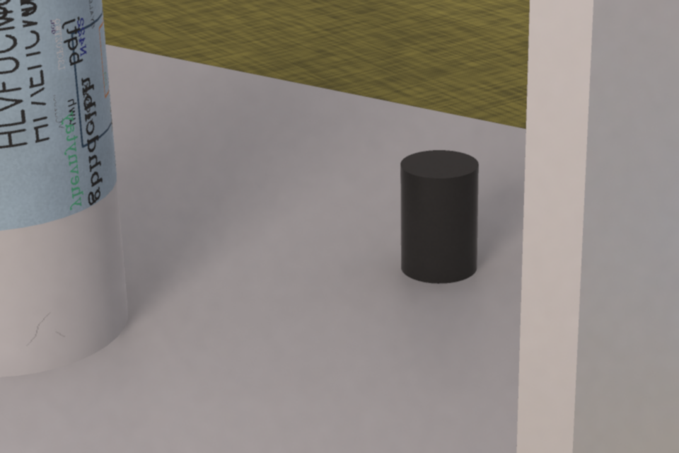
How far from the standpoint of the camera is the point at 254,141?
53.7 cm

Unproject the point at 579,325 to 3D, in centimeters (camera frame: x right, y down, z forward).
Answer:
(3.0, 1.3, 19.3)

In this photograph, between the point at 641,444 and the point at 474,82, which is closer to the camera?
the point at 641,444

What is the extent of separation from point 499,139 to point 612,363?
1.089 feet

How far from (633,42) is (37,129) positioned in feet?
0.673

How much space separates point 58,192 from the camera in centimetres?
37.1

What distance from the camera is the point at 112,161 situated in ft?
1.282

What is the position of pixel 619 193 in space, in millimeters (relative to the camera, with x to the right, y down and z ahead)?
(36, -4, 194)

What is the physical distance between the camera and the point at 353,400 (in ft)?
1.210

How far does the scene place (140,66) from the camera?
61.9 centimetres

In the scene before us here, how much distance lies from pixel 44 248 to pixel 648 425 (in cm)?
19.3

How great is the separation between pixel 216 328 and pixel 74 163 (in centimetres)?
6.3

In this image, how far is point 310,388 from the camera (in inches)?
14.76

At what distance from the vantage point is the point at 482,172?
505mm

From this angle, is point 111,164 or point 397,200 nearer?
point 111,164

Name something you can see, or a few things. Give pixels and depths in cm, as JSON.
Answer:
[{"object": "cylinder", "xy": [439, 216], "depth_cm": 41.9}]

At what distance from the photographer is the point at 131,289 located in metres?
0.428

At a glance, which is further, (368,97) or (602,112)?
(368,97)
